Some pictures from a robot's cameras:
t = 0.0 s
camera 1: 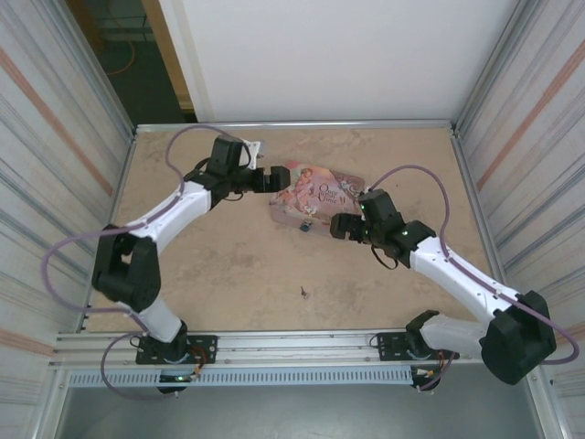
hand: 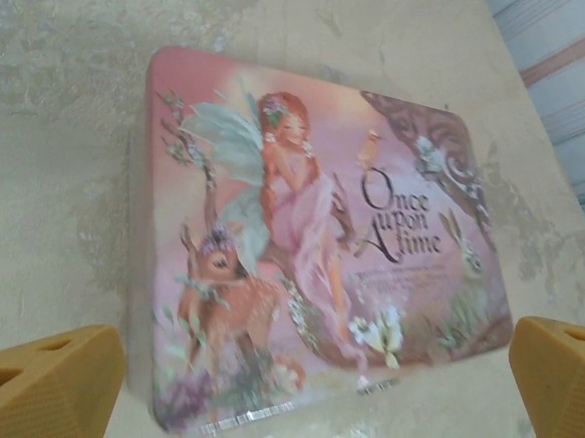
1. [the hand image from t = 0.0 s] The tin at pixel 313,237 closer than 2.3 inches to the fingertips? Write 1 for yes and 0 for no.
0
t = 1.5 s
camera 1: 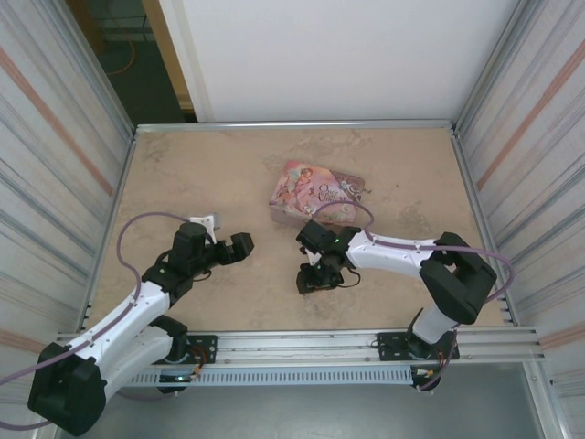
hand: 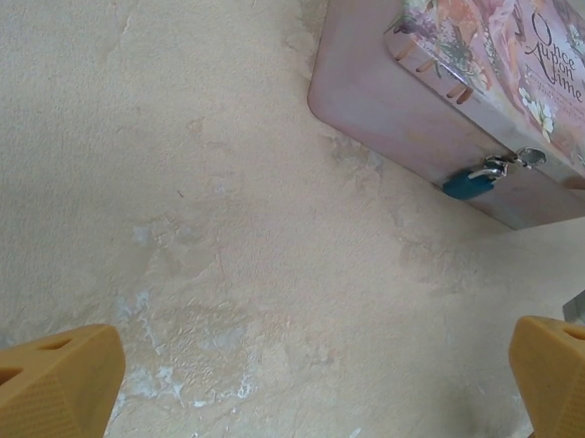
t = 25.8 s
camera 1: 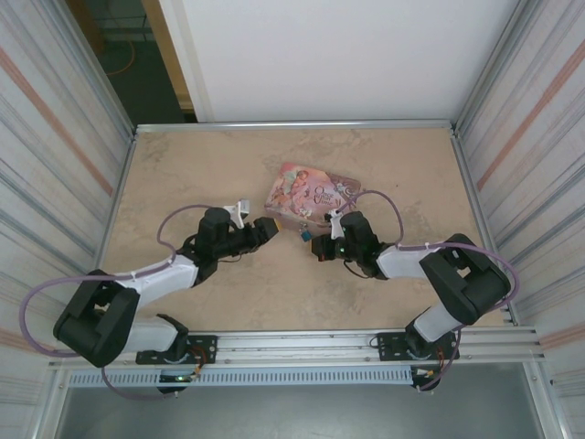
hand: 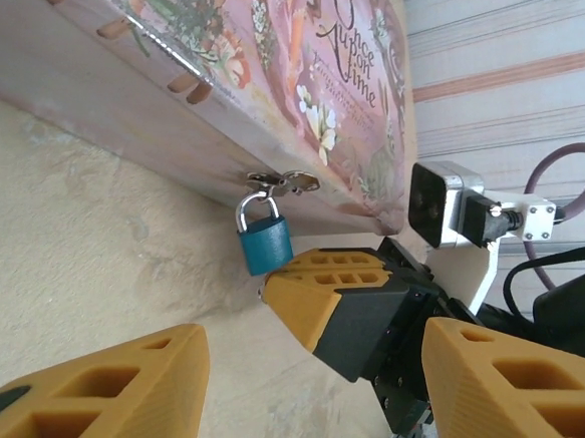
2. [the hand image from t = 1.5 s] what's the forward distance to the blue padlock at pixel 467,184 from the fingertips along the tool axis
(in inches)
7.0
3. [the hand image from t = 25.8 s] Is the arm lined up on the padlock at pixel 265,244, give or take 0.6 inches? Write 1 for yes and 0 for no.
0
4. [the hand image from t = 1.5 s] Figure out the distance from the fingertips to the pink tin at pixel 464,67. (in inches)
6.5
